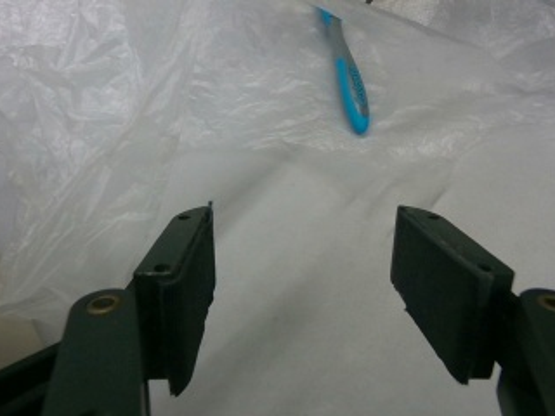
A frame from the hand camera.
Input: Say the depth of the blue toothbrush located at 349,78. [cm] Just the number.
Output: 20.6
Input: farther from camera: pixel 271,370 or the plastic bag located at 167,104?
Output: plastic bag located at 167,104
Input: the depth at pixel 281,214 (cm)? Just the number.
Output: 16.8
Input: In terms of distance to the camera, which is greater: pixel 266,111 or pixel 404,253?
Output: pixel 266,111
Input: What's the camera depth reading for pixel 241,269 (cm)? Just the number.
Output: 15.5
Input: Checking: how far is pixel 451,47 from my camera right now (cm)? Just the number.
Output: 21.9
